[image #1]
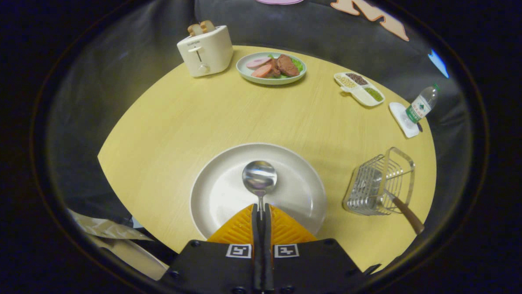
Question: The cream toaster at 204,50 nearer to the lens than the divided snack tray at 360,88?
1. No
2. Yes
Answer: 2

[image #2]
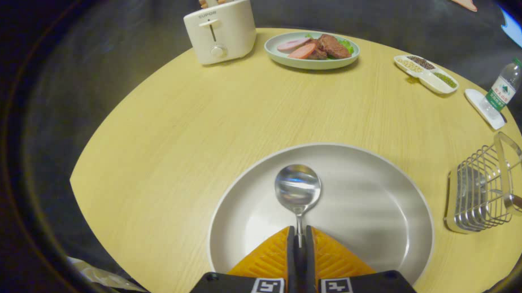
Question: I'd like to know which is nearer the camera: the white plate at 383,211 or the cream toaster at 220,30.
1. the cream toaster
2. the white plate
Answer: 2

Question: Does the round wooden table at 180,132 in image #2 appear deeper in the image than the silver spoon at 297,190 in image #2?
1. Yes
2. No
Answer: 1

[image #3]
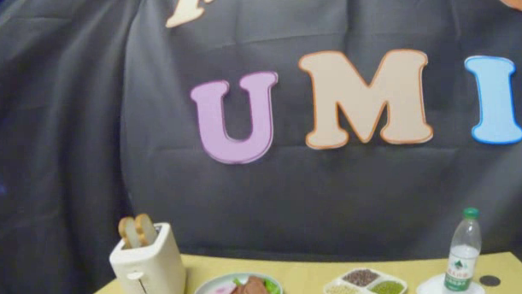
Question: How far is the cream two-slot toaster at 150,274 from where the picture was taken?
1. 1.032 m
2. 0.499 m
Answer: 2

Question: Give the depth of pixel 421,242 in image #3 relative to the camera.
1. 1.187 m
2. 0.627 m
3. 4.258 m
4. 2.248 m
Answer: 2

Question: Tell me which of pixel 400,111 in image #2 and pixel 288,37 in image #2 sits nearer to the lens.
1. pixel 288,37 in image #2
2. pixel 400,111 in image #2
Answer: 2

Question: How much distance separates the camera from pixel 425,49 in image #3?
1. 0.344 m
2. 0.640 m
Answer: 2

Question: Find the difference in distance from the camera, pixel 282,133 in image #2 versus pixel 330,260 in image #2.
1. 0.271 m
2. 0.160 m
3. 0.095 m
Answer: 2

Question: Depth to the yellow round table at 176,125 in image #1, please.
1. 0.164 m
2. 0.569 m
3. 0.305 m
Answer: 3

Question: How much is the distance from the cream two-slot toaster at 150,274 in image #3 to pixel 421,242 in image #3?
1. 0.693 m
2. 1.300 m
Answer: 1

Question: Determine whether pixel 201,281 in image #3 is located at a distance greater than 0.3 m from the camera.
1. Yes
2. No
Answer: 1

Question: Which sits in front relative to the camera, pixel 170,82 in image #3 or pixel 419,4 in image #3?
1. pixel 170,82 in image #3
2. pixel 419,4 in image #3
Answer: 2

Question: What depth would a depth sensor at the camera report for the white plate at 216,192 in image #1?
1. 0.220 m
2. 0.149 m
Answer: 1

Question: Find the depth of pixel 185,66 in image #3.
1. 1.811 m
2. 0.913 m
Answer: 2

